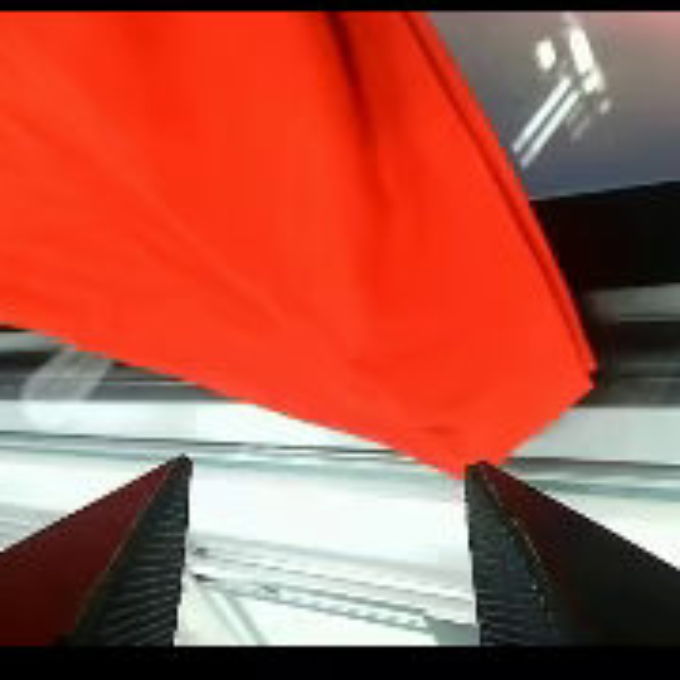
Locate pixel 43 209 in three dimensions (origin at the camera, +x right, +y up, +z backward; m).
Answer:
(-0.118, 0.052, -0.338)

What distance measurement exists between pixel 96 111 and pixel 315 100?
0.283 feet

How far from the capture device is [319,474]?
1.193 ft

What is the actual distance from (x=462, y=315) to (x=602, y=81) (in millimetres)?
85

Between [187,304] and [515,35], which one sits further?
[187,304]

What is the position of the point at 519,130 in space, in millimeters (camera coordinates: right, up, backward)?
(48, 57, -242)

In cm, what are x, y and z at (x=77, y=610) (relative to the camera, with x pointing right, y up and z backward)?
(-3.8, -3.9, -12.1)

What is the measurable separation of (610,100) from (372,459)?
16.8 cm

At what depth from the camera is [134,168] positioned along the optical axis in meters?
0.303

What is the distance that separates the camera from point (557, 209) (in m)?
0.253

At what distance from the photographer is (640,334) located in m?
0.265

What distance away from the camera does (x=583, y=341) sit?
27.2 cm

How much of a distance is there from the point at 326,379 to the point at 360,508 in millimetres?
70

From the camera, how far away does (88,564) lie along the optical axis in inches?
4.96

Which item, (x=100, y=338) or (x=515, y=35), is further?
(x=100, y=338)

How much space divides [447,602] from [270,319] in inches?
5.97

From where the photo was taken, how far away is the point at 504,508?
0.503 feet

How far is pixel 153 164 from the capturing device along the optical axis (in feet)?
0.980

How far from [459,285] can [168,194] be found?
107 mm

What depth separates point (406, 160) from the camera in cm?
26.0
